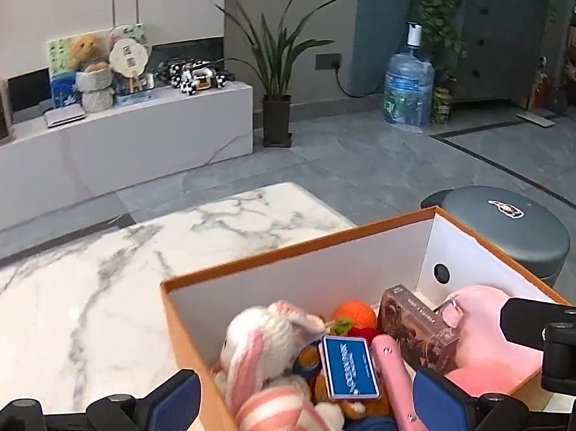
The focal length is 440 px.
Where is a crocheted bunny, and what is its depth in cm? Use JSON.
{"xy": [263, 345], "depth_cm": 28.3}
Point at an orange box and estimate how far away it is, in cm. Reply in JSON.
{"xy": [357, 263], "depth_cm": 41.9}
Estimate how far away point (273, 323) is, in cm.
29.4
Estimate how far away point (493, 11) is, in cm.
214.9
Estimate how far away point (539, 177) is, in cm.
188.5
